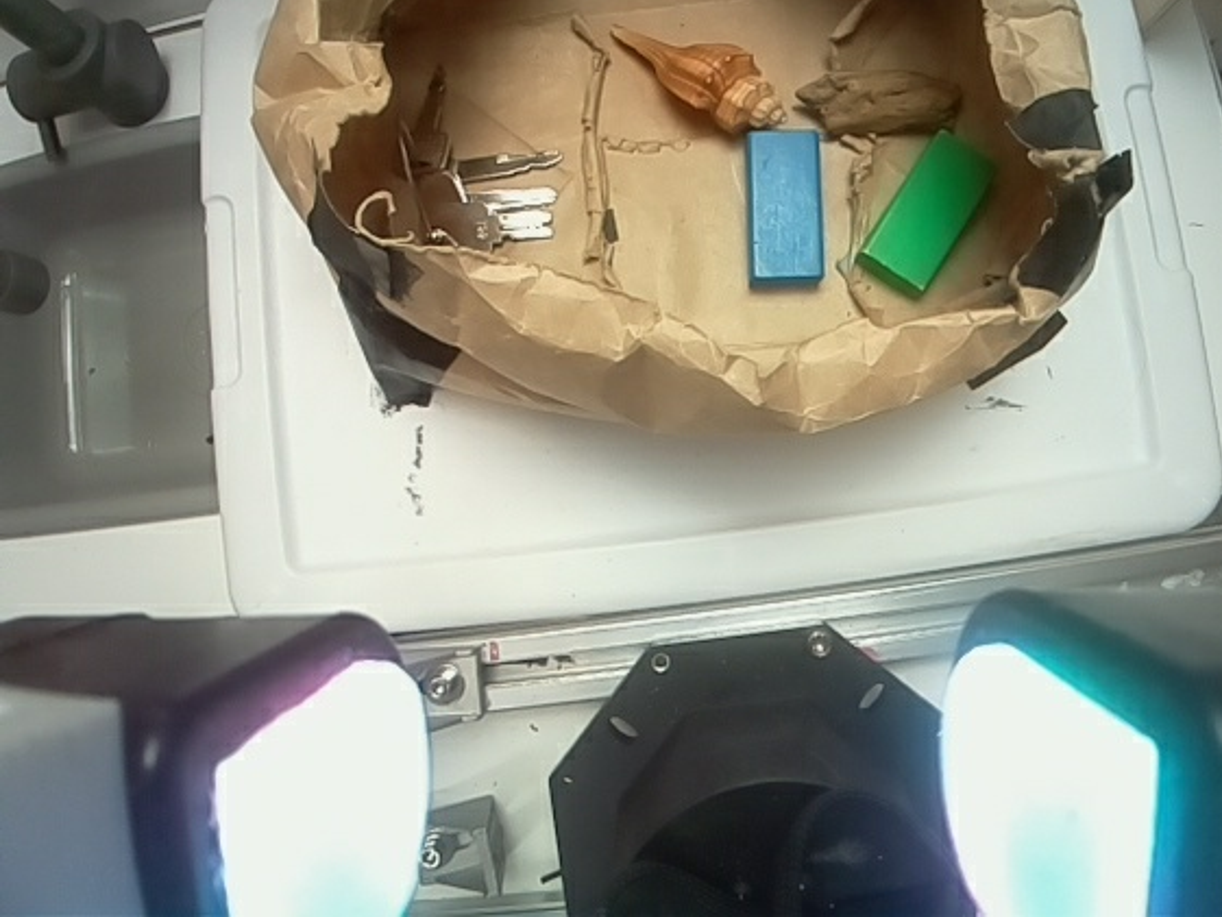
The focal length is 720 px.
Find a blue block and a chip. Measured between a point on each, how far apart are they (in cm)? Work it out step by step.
Blue block: pixel (783, 205), depth ~ 28.9 cm
Chip: pixel (881, 96), depth ~ 29.1 cm
Gap across the image ~ 6.2 cm
Depth gap = 29.1 - 28.9 = 0.2 cm
Straight-line distance = sqrt(gap across the image**2 + depth gap**2) = sqrt(6.2**2 + 0.2**2) = 6.2 cm
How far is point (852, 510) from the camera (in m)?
0.287
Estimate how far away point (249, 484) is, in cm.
29.4
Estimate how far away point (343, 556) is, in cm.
29.1
